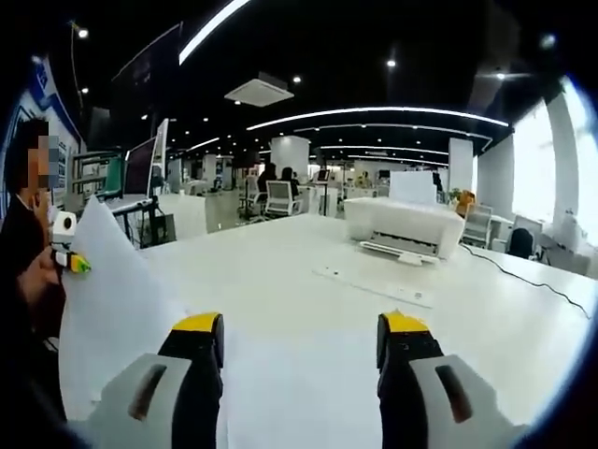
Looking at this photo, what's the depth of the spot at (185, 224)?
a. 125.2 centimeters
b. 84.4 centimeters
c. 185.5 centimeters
c. 185.5 centimeters
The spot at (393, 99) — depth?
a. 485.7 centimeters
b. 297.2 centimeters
b. 297.2 centimeters
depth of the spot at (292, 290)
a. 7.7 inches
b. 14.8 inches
b. 14.8 inches
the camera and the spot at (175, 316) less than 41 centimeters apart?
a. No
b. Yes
b. Yes
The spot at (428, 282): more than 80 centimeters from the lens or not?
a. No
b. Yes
a. No
